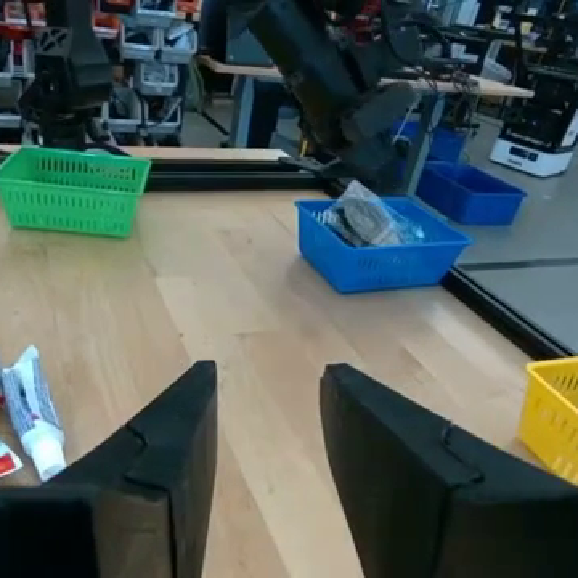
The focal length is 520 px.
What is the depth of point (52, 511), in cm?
3.5
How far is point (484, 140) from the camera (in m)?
3.993
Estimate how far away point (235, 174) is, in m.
0.698
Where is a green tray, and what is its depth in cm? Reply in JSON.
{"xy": [69, 191], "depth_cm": 50.8}
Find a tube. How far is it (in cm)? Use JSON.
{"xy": [26, 387], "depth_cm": 32.0}
